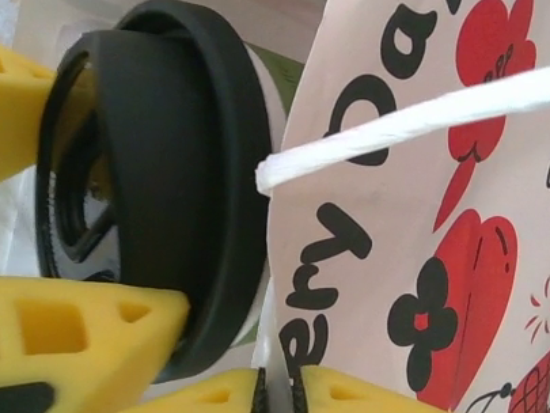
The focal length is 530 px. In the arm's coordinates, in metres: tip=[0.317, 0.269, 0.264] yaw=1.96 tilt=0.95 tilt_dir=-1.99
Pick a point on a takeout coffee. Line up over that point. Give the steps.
Takeout coffee: pixel (166, 169)
Spot straight below the gripper: (282, 390)
Offset right in the picture ≈ -0.011 m
Offset up in the picture ≈ 0.039 m
Picture right, in the arm's axes = (cos(yaw), sin(yaw)) = (cos(1.96), sin(1.96)) = (-0.379, 0.925)
Picture up, in the arm's axes = (-sin(yaw), cos(yaw)) = (-0.925, -0.379)
Move = offset right × picture right + offset up × picture up = -0.011 × (-0.379, 0.925) + 0.039 × (-0.925, -0.379) = (-0.032, -0.025) m
Target = tip + move = (0.317, 0.269) + (-0.032, -0.025) = (0.285, 0.244) m
Length of the move = √((-0.032)² + (-0.025)²) = 0.041 m
Already lined up (within 0.02 m)? 0.041 ≥ 0.02, so no
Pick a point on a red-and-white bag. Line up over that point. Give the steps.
Red-and-white bag: pixel (451, 277)
Spot straight below the gripper: (282, 390)
Offset right in the picture ≈ -0.001 m
Offset up in the picture ≈ 0.020 m
Picture right, in the arm's axes = (cos(yaw), sin(yaw)) = (cos(1.96), sin(1.96)) = (-0.379, 0.925)
Picture up, in the arm's axes = (-sin(yaw), cos(yaw)) = (-0.925, -0.379)
Move = offset right × picture right + offset up × picture up = -0.001 × (-0.379, 0.925) + 0.020 × (-0.925, -0.379) = (-0.018, -0.009) m
Target = tip + move = (0.317, 0.269) + (-0.018, -0.009) = (0.299, 0.260) m
Length of the move = √((-0.018)² + (-0.009)²) = 0.02012 m
Already lined up (within 0.02 m)? 0.02012 ≥ 0.02, so no
